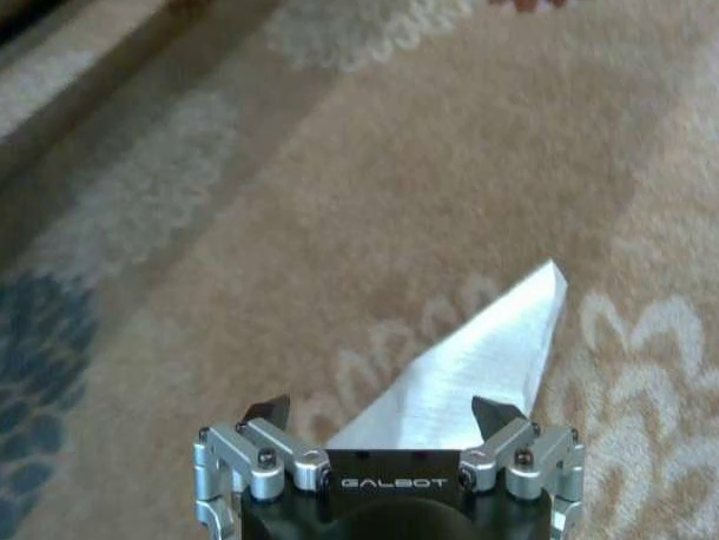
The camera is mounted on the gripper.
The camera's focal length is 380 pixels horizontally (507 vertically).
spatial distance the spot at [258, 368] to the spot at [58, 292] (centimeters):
35.3
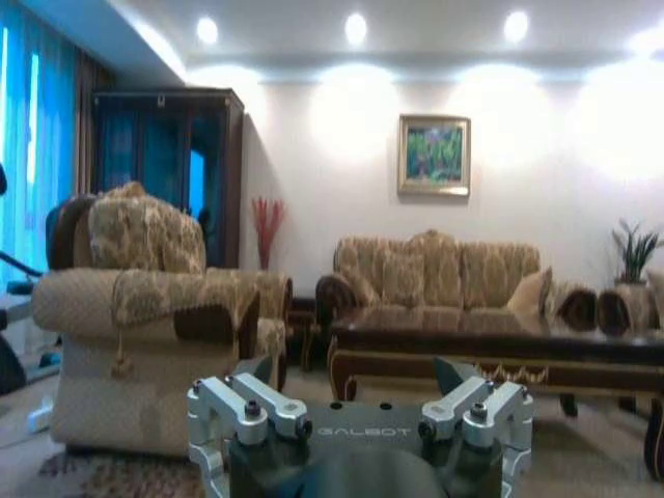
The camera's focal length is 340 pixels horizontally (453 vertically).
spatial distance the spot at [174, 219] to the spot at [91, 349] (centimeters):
75.3
